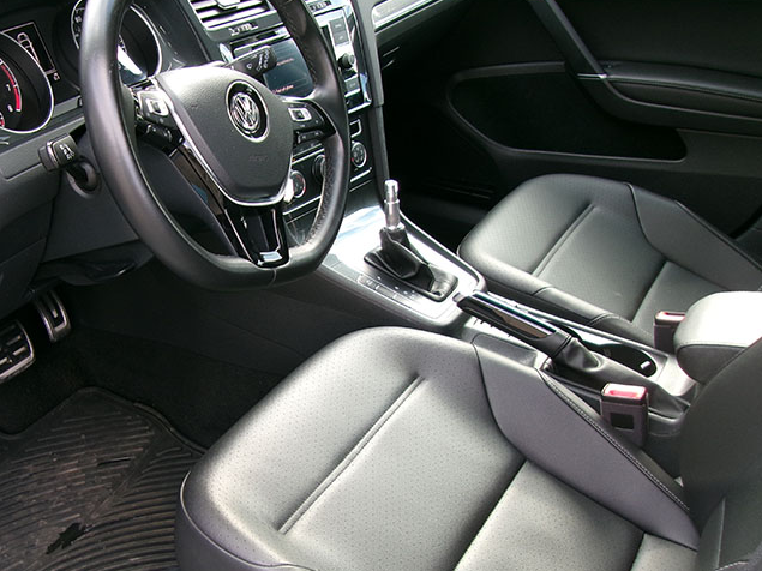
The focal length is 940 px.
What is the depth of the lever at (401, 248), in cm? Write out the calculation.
Opposite edges: (384, 184), (451, 294)
Actual size ≈ 18.3 cm
Apparent size = sqrt((451 - 384)^2 + (294 - 184)^2) = 129 px
Distance = focal length * actual size / apparent size = 940 * 18.3 / 129 = 133.3 cm
